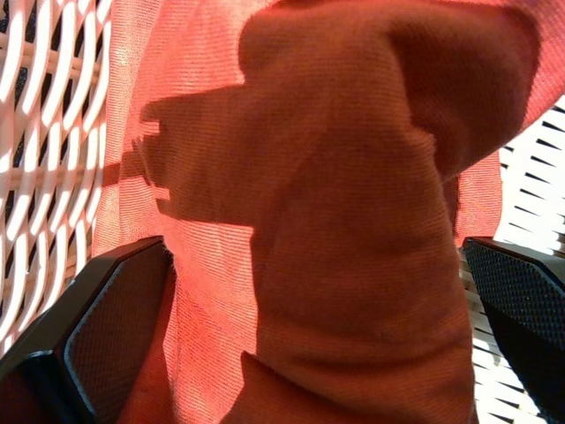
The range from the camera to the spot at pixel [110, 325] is 3.1 in.
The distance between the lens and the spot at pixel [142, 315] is 3.6 in.
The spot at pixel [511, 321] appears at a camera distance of 3.4 in.
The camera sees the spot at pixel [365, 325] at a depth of 3.2 in.
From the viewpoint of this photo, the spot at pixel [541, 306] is 3.0 in away.
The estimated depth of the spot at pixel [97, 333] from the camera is 2.9 in.
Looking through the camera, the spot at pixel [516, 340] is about 3.4 in away.
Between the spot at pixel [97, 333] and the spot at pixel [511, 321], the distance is 3.9 in.
